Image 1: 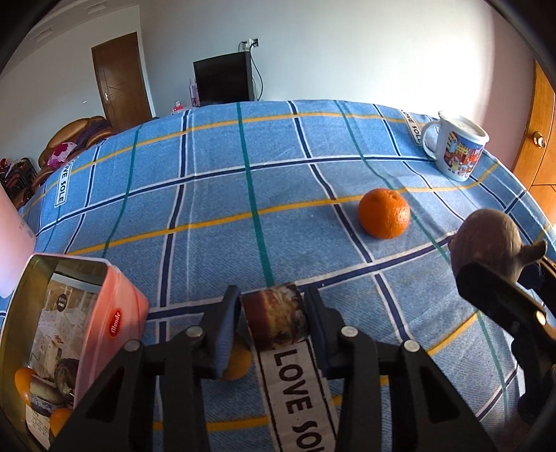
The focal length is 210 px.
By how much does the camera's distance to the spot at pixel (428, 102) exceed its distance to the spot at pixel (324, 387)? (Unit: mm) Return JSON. {"result_mm": 553}
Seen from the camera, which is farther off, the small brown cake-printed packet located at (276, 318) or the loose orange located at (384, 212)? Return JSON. {"result": "loose orange"}
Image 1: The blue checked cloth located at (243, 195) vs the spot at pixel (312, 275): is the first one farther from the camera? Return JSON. {"result": true}
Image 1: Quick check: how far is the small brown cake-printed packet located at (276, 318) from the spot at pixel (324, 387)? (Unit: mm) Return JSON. {"result_mm": 54}
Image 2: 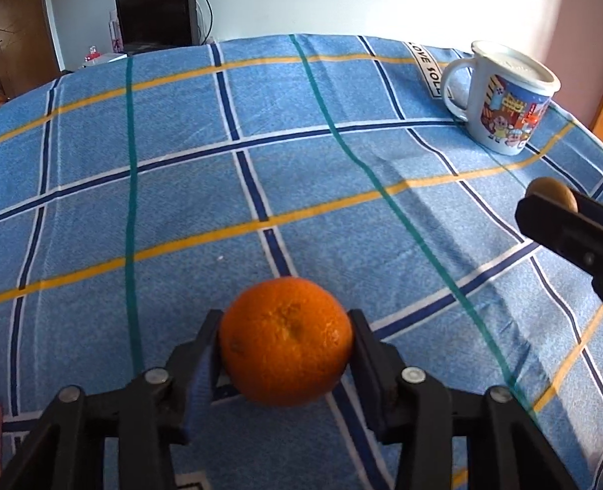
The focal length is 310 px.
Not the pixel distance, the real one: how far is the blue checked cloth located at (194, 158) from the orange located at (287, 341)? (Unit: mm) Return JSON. {"result_mm": 158}
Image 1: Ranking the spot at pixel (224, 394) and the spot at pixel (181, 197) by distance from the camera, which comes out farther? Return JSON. {"result": "spot at pixel (181, 197)"}
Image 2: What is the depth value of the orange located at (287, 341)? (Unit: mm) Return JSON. {"result_mm": 89}
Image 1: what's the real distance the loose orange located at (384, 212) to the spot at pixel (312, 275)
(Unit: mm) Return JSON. {"result_mm": 76}
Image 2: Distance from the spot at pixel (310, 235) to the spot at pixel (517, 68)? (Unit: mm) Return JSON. {"result_mm": 264}
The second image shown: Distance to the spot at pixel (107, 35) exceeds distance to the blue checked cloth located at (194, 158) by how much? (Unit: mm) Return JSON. {"result_mm": 1504}
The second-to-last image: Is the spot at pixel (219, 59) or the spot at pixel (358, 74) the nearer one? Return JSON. {"result": "spot at pixel (358, 74)"}
